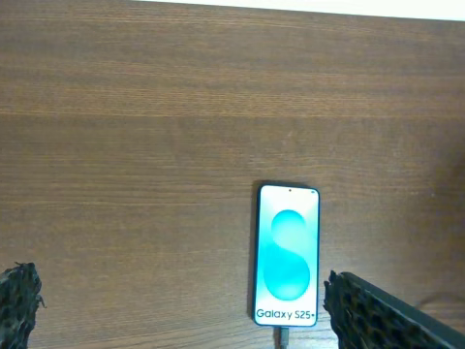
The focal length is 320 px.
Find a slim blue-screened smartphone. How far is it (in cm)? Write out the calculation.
Pixel: (288, 203)
Edge pixels: (285, 326), (288, 185)
Size in the image = √((288 - 285)² + (326 - 185)²) = 141 px
Real size ≈ 15.9 cm
Distance = focal length × real size / size in the image = 320 × 15.9 / 141 = 36.1 cm
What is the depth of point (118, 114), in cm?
36.8
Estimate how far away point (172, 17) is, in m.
0.39
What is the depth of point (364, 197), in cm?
39.6
